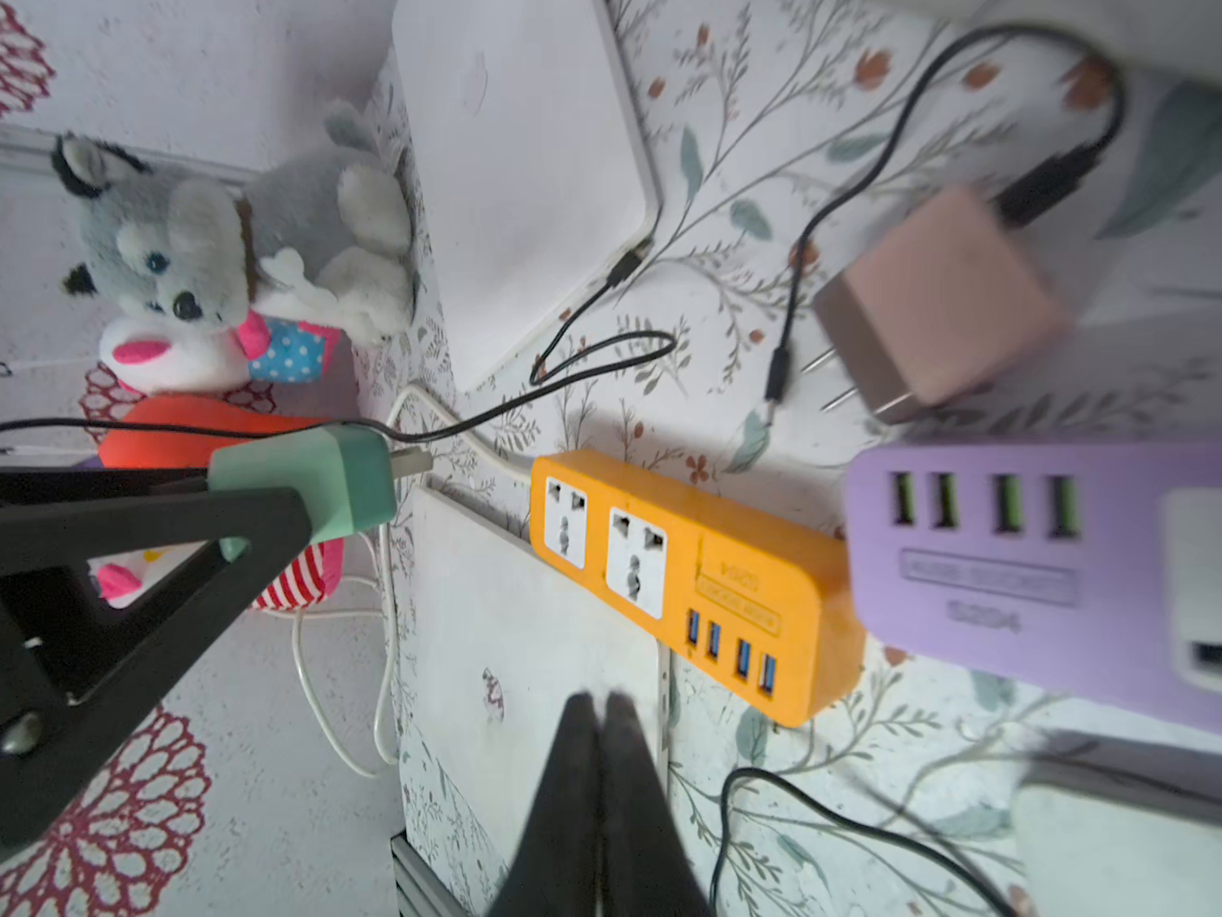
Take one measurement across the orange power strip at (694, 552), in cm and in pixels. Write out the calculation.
Actual size ≈ 15.0 cm
Edge pixels: (553, 455), (862, 669)
Apparent size = √((862 - 553)² + (669 - 455)²) = 376 px
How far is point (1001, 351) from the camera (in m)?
0.12
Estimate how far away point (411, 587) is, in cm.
51.7
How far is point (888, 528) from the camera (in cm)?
14.1
